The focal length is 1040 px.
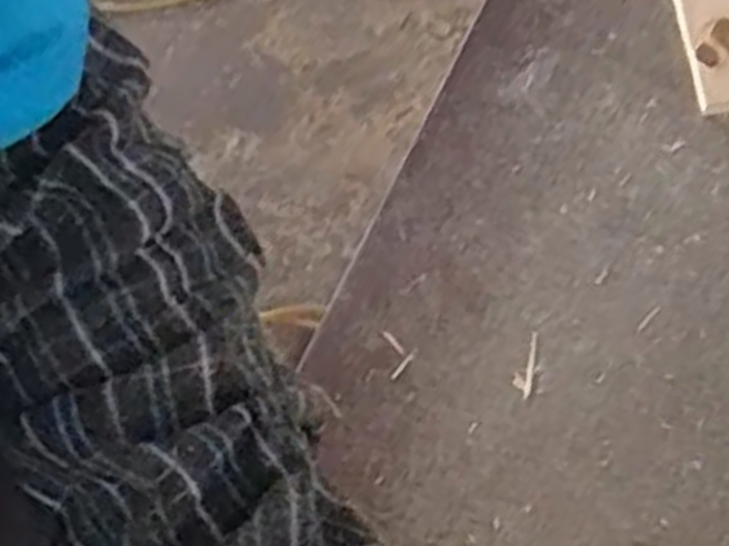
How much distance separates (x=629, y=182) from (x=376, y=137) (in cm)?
99.5

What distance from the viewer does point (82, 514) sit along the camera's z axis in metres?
0.30

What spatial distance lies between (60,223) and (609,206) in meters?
0.36

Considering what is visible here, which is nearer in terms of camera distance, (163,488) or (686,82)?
(163,488)

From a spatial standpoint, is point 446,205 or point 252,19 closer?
point 446,205

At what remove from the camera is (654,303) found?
554mm

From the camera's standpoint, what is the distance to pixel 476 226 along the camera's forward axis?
1.956ft

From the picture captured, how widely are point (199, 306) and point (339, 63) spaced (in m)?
1.40

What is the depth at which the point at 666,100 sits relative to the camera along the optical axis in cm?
61.0

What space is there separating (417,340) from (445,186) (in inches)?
4.01

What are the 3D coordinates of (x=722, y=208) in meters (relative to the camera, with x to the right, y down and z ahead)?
(0.203, -0.036, 0.583)

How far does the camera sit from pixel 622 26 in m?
0.64

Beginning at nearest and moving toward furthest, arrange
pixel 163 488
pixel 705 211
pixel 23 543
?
pixel 163 488, pixel 23 543, pixel 705 211

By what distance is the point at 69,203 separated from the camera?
0.31 m

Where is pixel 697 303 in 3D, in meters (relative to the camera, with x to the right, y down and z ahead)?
(0.180, 0.017, 0.552)

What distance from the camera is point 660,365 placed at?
53.9 centimetres

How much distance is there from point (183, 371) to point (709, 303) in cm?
34.9

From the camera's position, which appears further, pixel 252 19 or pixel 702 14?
pixel 252 19

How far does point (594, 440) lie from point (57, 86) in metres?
0.33

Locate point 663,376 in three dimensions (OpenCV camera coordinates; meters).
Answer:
(0.158, 0.054, 0.536)

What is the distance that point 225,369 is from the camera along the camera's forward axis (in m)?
0.30

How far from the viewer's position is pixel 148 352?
300mm

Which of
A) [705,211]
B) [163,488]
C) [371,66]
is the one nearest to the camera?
[163,488]
